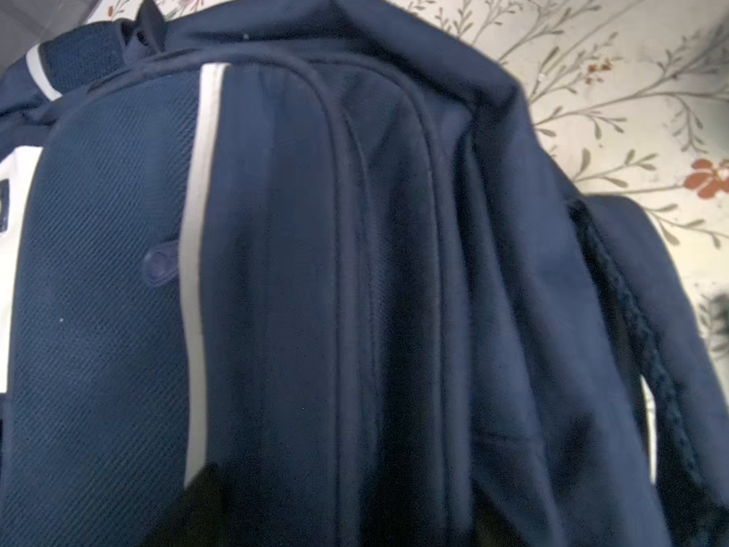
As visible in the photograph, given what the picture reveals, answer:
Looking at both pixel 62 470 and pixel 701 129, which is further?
pixel 701 129

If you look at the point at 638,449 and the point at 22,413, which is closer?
the point at 638,449

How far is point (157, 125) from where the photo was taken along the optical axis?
0.121 m

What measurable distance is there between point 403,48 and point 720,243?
15.6cm

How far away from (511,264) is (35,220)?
0.180 m

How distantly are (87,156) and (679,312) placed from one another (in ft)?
0.692

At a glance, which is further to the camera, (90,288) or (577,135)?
(577,135)

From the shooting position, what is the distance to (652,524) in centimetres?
7.9

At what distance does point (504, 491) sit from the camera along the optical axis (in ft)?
0.292

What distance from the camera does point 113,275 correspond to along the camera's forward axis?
0.392 feet

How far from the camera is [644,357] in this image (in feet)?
0.364

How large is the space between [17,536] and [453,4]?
1.034 feet

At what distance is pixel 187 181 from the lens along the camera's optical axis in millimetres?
113

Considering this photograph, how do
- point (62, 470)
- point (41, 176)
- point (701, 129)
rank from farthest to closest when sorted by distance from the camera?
point (701, 129), point (41, 176), point (62, 470)

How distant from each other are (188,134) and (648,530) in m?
0.158

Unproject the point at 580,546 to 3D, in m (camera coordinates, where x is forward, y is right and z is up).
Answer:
(0.083, 0.048, -0.058)

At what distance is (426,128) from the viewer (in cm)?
9.6

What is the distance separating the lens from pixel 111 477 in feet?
0.348

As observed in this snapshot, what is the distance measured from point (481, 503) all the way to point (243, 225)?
3.52 inches

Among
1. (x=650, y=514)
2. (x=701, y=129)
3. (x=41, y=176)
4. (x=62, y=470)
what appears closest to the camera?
(x=650, y=514)

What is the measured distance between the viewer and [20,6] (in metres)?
0.311

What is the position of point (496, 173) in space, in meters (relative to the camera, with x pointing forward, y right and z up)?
(0.095, 0.033, 0.024)

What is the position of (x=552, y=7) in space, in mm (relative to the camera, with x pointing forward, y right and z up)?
(199, 98, 132)
